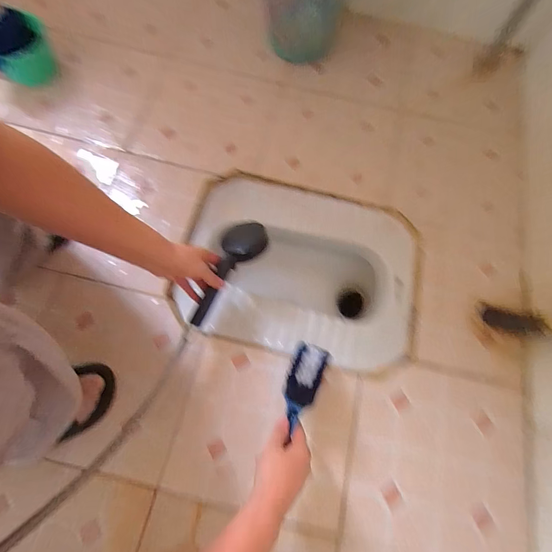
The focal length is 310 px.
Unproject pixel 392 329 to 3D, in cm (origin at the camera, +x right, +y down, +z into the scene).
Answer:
(23.0, 10.5, 61.6)

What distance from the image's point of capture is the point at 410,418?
544 millimetres

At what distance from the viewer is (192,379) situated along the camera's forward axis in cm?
54.8

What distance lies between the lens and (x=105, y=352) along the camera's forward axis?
1.827 feet

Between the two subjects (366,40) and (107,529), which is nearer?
(107,529)

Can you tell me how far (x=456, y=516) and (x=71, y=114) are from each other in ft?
3.592

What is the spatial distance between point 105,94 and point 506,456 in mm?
1112

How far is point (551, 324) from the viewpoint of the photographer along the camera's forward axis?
1.771ft

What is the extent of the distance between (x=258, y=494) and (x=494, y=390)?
47.7cm

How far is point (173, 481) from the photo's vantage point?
49.6 centimetres

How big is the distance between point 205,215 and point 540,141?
78.6 centimetres

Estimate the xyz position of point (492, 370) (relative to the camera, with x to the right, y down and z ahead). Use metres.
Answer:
(0.411, 0.180, 0.594)

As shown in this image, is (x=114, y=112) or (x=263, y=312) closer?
(x=263, y=312)

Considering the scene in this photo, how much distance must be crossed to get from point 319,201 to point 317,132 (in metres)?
0.181

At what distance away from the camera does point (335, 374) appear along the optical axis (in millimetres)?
571

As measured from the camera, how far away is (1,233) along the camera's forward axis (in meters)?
0.561

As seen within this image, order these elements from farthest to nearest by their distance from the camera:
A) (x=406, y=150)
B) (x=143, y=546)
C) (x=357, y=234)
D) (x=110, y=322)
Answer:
1. (x=406, y=150)
2. (x=357, y=234)
3. (x=110, y=322)
4. (x=143, y=546)

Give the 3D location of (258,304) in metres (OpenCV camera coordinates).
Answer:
(-0.036, 0.056, 0.627)

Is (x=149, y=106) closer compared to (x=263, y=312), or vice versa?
(x=263, y=312)

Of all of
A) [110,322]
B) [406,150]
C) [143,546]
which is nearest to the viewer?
[143,546]

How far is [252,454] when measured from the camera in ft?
1.683

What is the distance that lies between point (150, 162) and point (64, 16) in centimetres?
50.1

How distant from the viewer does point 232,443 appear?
52.1 centimetres
